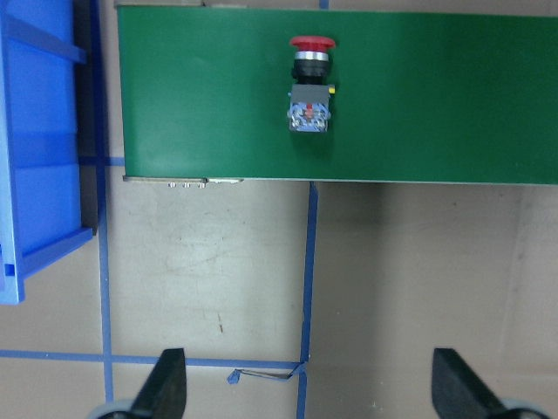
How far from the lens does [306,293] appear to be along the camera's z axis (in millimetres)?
476

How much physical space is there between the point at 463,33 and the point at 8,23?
376 mm

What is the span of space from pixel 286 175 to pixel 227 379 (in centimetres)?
27.3

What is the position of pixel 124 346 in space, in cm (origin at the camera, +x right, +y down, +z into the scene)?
(-19.0, 16.3, 48.8)

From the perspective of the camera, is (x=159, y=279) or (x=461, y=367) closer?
(x=461, y=367)

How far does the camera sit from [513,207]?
1.506 ft

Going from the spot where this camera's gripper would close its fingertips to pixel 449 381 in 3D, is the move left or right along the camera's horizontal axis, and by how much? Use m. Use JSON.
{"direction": "right", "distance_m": 0.042}

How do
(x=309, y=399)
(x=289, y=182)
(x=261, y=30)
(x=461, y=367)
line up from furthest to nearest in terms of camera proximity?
(x=309, y=399)
(x=289, y=182)
(x=261, y=30)
(x=461, y=367)

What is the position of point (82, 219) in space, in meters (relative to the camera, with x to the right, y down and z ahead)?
(-0.226, 0.009, 0.460)

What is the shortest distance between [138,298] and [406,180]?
331mm

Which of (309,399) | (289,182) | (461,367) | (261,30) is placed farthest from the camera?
(309,399)

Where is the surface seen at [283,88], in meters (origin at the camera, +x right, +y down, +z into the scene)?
(0.002, -0.112, 0.370)

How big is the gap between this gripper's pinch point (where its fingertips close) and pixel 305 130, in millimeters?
243

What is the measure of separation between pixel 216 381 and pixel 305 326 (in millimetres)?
130

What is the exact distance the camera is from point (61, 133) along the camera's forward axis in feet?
1.330

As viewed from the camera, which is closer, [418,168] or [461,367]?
[461,367]

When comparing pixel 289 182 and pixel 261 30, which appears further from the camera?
pixel 289 182

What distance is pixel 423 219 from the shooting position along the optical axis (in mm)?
461

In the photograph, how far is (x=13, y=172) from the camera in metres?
0.320

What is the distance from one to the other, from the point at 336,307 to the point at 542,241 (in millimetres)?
250

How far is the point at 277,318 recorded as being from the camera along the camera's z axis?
482 millimetres

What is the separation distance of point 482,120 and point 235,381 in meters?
0.398

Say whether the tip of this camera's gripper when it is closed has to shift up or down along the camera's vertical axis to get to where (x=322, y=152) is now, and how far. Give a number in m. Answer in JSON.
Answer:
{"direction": "up", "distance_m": 0.113}

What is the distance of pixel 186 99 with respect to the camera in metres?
0.371

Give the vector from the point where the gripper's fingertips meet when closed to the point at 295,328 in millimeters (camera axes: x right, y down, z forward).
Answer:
(4, 83, 324)

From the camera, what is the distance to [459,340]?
0.487 m

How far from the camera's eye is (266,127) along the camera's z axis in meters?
0.376
